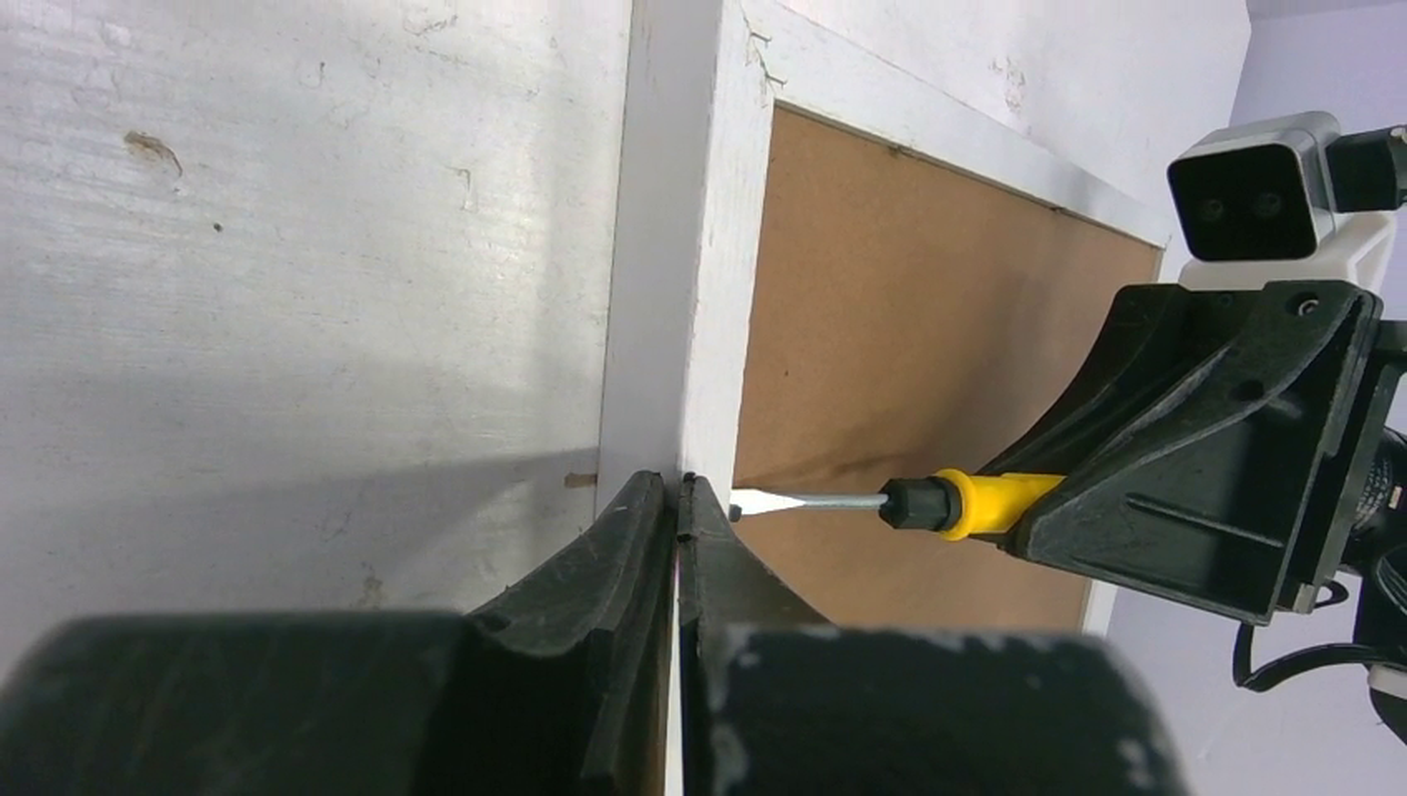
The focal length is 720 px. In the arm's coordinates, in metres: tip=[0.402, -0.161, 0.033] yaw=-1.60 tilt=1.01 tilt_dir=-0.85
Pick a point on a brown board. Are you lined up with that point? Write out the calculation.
Brown board: pixel (934, 282)
Spot straight below the gripper: (607, 465)
Gap right in the image: about 0.123 m
Gap up in the image: about 0.033 m
Image right, in the arm's axes = (cos(yaw), sin(yaw)) = (cos(-1.60), sin(-1.60)) = (-0.029, -1.000)
Image up, in the arm's axes = (-sin(yaw), cos(yaw)) = (1.000, -0.029)
Move = gap right * image right + gap up * image up = 0.123 * (-0.029, -1.000) + 0.033 * (1.000, -0.029) = (0.029, -0.124) m
Target = tip + move = (0.402, -0.161) + (0.029, -0.124) = (0.431, -0.285) m
Distance to move = sqrt(0.029^2 + (-0.124)^2) = 0.127 m
Lined up (within 0.02 m)? 0.127 >= 0.02, so no
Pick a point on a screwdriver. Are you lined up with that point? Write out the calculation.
Screwdriver: pixel (959, 504)
Spot straight below the gripper: (607, 465)
Gap right in the image: about 0.085 m
Gap up in the image: about -0.024 m
Image right, in the arm's axes = (cos(yaw), sin(yaw)) = (cos(-1.60), sin(-1.60)) = (-0.029, -1.000)
Image up, in the arm's axes = (-sin(yaw), cos(yaw)) = (1.000, -0.029)
Move = gap right * image right + gap up * image up = 0.085 * (-0.029, -1.000) + (-0.024) * (1.000, -0.029) = (-0.026, -0.084) m
Target = tip + move = (0.402, -0.161) + (-0.026, -0.084) = (0.376, -0.245) m
Distance to move = sqrt((-0.026)^2 + (-0.084)^2) = 0.088 m
Lined up (within 0.02 m)? 0.088 >= 0.02, so no
